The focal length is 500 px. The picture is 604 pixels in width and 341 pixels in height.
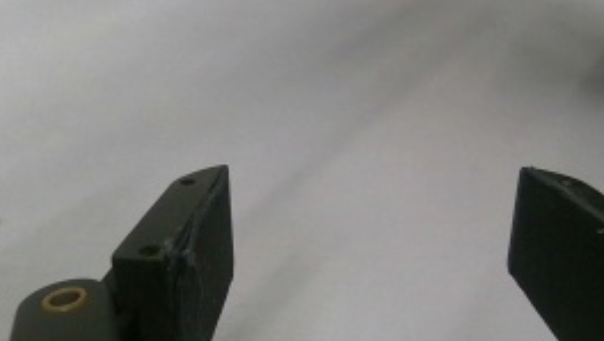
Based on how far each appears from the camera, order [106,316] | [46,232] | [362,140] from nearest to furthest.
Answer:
[106,316] < [46,232] < [362,140]

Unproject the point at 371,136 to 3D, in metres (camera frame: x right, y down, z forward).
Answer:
(0.029, -0.014, 0.205)

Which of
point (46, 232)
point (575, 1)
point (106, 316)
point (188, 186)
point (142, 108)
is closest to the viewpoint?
point (106, 316)

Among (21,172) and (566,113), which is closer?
(21,172)

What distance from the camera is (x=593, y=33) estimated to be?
31.6cm

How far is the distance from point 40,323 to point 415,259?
5.31 inches

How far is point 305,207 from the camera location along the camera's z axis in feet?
0.57

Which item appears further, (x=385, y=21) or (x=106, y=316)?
(x=385, y=21)

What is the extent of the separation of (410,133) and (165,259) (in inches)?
6.30

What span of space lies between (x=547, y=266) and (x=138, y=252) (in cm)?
7.1

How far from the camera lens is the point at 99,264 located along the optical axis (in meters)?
0.14

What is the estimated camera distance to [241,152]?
180mm

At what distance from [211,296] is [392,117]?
14.3cm

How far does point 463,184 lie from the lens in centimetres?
20.5

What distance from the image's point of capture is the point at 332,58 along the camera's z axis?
22.5 cm

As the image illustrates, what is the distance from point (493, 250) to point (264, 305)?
0.10 meters

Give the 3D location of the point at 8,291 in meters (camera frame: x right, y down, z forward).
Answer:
(-0.077, 0.032, 0.131)

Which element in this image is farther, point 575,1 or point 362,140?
point 575,1

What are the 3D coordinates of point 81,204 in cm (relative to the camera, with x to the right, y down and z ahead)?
(-6.6, 1.0, 15.1)

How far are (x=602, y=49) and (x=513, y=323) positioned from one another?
22.0 cm

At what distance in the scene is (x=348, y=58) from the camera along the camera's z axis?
8.99 inches

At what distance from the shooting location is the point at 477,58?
26.1 cm

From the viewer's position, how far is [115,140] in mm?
167
